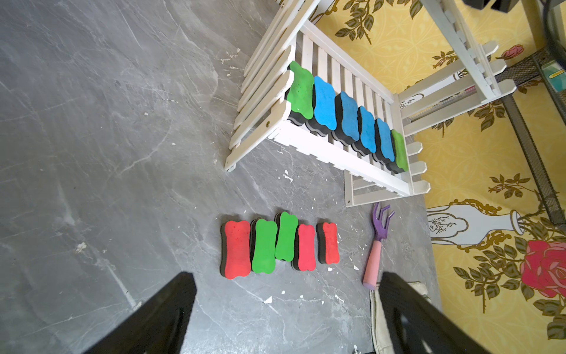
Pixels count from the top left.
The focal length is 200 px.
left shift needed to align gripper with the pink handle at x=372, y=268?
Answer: no
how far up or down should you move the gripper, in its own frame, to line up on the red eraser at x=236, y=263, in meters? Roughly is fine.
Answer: down: 0.14 m
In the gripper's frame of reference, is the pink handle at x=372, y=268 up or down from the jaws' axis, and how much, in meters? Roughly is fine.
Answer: down: 0.28 m
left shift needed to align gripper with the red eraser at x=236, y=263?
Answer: yes
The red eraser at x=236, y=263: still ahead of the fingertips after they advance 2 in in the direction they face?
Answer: yes
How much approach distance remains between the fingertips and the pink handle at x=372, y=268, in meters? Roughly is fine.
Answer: 0.23 m
